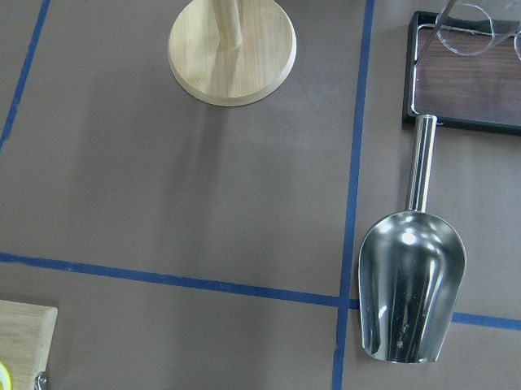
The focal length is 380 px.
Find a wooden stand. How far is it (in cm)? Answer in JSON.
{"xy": [232, 48], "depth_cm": 43.4}
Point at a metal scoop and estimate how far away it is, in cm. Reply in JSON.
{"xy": [411, 268], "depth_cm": 35.4}
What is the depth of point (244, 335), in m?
0.378
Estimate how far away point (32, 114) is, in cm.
44.0
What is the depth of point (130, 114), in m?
0.435
